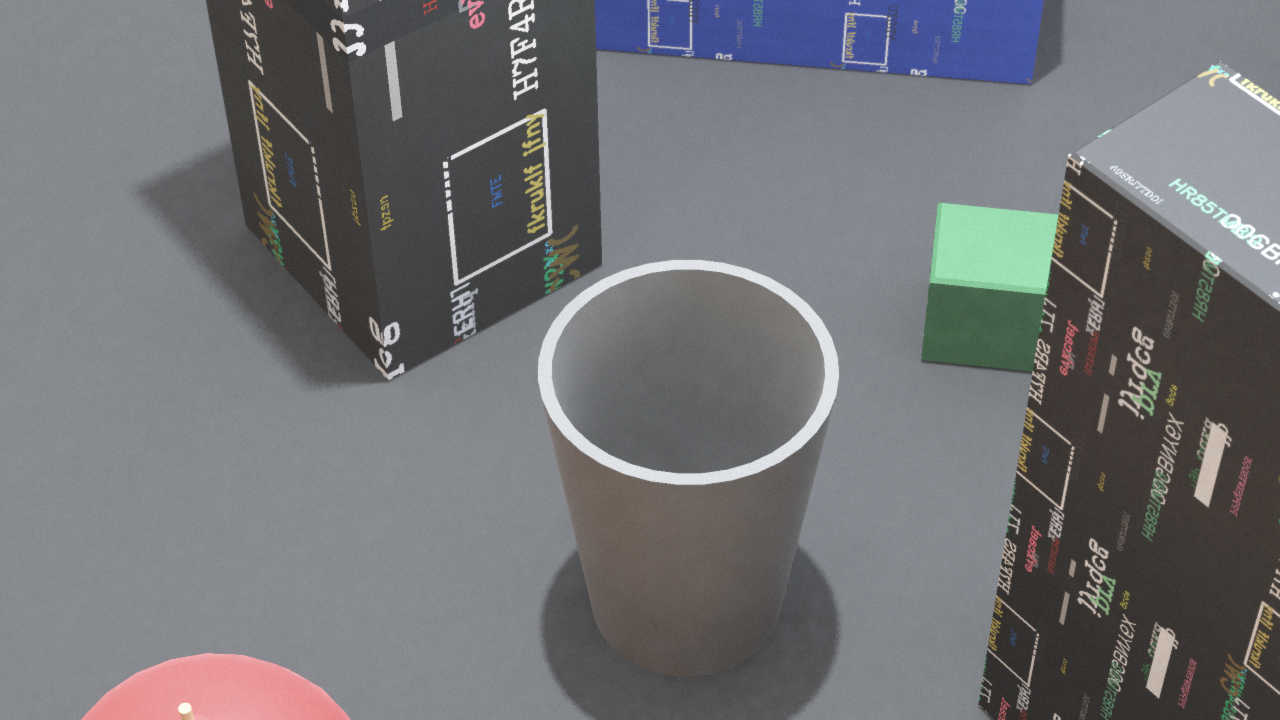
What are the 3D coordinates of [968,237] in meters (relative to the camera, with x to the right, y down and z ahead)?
(0.084, -0.032, 0.642)

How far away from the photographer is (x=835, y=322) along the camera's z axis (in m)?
0.665

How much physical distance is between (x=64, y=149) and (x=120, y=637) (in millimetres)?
175

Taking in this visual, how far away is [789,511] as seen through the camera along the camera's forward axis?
0.548m

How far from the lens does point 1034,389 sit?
0.498 metres

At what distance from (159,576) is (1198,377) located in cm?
27.4

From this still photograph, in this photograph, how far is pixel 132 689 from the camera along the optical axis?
516 mm

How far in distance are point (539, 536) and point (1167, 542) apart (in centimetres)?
18.3

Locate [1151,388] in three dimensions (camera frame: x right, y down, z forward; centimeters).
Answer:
(9.6, 0.5, 46.6)

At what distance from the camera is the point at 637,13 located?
726 mm

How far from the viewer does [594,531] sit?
553mm

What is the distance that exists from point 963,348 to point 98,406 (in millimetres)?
225

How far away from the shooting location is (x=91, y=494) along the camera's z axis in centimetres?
62.8

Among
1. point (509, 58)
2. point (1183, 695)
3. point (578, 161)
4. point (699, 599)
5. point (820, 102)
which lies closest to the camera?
point (1183, 695)

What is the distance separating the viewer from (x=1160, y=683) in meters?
0.514

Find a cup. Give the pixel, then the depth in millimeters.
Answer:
(687, 408), 590 millimeters

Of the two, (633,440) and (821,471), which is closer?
(633,440)

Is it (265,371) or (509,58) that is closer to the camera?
(509,58)
